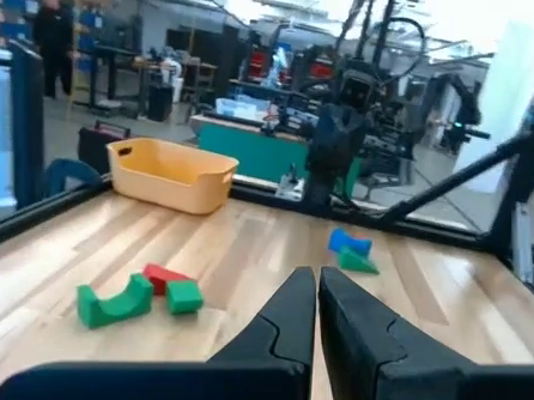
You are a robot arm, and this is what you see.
1. How far must the end effector move forward until its tips are level with the red block at <157, 274>? [cm] Answer in JSON.
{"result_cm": 27.2}
2. Along the gripper frame's vertical axis, how far is the green cube at <183, 295> from where the gripper points? [cm] Answer in JSON. Positive means down.
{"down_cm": 14.7}
3. Lateral shift needed to align the end effector with the red block at <157, 274>? [cm] Answer in JSON. Count right as positive.
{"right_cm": -14.7}
4. Distance from the jaw tips to the green cube at <183, 295> along the approach axis? [cm] Answer in JSON.
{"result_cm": 24.0}
